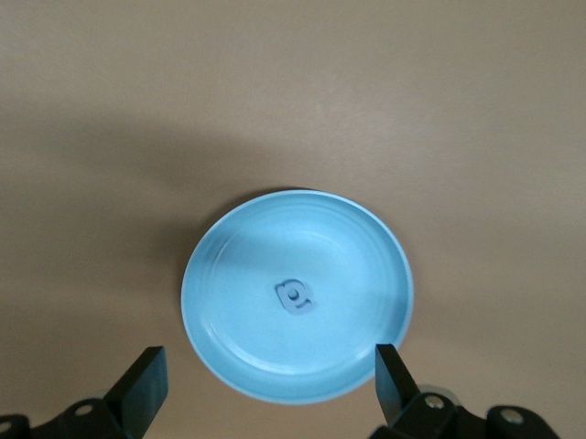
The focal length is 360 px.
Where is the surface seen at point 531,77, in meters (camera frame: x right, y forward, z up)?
(0.200, 0.296, 0.122)

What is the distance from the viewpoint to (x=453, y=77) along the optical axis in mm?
292

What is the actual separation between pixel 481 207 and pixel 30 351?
1.417 feet

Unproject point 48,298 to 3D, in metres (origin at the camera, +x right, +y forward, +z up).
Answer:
(-0.219, 0.312, -0.069)

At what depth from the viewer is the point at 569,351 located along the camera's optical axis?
359mm

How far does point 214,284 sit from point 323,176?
0.133 metres

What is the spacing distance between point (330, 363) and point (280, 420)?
0.087 meters

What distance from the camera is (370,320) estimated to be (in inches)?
12.85

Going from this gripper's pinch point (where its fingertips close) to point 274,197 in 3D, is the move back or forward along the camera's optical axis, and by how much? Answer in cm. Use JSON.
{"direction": "forward", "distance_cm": 12.1}

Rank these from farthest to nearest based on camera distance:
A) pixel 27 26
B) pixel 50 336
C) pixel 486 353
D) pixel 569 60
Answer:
pixel 486 353
pixel 50 336
pixel 569 60
pixel 27 26

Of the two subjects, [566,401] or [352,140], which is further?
[566,401]

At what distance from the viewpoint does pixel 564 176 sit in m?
0.317

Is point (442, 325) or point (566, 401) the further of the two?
point (566, 401)

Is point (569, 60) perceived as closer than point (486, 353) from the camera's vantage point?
Yes

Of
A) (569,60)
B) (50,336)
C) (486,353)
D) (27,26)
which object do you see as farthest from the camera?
(486,353)

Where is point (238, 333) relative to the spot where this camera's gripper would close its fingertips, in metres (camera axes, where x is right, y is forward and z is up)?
(-0.041, 0.159, -0.043)

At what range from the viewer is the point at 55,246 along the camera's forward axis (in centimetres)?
30.2

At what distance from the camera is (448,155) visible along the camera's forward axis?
0.306 m

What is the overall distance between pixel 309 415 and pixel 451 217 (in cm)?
24.1

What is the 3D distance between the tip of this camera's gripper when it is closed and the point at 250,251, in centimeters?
15.0

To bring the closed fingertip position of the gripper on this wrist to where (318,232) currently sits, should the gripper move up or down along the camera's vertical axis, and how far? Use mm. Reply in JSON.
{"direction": "up", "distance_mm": 50}

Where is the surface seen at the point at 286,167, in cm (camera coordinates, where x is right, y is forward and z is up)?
(-0.8, 30.0, 4.5)

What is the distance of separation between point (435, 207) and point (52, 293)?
349 mm

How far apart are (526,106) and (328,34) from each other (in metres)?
0.181

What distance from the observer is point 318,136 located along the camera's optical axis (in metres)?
0.296

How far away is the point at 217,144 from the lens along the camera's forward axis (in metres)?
0.292

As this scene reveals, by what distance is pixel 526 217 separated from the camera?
1.062 ft
